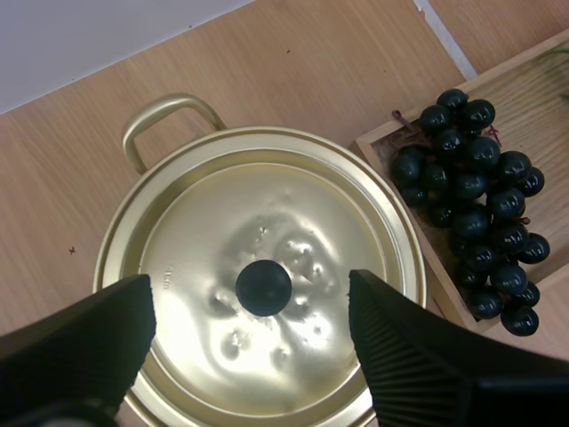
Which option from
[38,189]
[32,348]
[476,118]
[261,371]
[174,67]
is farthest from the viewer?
[174,67]

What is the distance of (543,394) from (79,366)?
90 millimetres

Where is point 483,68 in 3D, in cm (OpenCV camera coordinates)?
(16.6, -12.4, 29.5)

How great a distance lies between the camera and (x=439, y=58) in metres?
0.29

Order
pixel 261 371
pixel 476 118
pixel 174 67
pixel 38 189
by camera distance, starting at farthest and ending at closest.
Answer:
pixel 174 67
pixel 38 189
pixel 476 118
pixel 261 371

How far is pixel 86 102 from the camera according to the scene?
261mm

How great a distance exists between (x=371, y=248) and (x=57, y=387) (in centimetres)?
15.2

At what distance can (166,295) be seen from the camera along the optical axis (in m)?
0.18

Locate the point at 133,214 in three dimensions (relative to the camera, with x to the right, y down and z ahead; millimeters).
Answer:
(-81, 1, 177)

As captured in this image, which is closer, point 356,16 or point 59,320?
point 59,320

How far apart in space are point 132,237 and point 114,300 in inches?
3.51

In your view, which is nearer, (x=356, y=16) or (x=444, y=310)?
(x=444, y=310)

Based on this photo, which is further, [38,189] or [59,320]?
[38,189]

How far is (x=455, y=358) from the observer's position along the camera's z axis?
61 millimetres

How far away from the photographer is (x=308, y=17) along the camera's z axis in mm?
289

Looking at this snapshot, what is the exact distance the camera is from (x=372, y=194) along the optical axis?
0.19 metres

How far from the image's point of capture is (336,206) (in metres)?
0.19

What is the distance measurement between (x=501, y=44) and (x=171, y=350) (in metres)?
0.35

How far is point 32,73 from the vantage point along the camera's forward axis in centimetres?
24.9

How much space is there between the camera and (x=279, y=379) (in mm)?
173

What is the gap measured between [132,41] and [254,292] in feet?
0.75

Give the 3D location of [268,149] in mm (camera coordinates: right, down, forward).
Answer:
(-13, -35, 190)

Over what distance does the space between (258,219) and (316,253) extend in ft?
0.12
